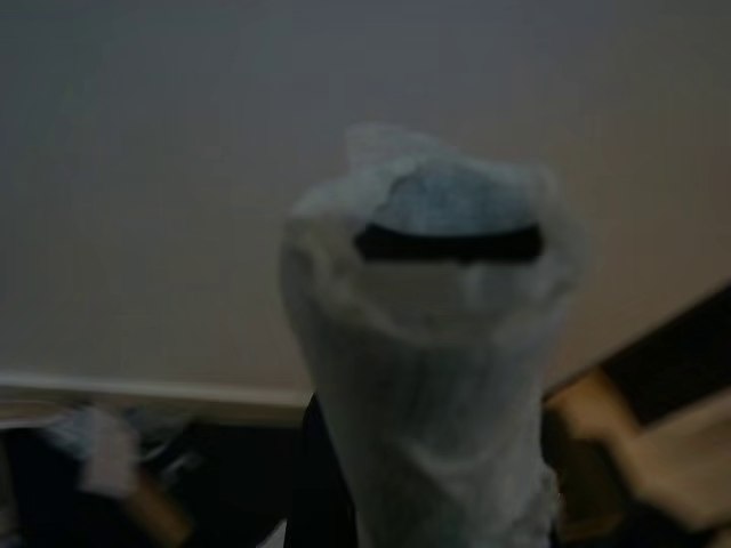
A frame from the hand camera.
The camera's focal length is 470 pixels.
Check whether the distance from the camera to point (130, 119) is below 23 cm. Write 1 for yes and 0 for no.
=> 0
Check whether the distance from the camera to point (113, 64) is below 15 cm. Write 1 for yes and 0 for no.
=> 0
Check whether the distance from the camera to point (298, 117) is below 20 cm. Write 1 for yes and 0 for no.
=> 0
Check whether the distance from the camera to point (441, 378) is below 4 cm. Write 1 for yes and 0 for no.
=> 0
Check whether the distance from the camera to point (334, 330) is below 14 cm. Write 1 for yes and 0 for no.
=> 1
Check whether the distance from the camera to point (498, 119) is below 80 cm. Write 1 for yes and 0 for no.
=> 1
